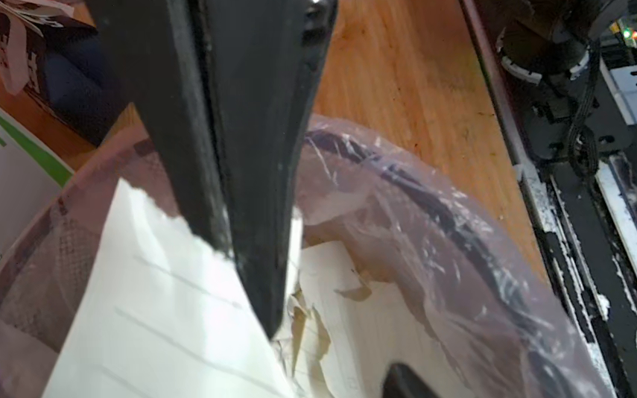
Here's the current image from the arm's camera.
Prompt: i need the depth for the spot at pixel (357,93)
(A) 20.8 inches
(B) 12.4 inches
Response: A

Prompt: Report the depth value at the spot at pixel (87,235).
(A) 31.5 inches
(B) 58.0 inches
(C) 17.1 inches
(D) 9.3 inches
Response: D

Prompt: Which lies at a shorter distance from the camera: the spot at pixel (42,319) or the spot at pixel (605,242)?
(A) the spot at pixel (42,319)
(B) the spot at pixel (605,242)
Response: A

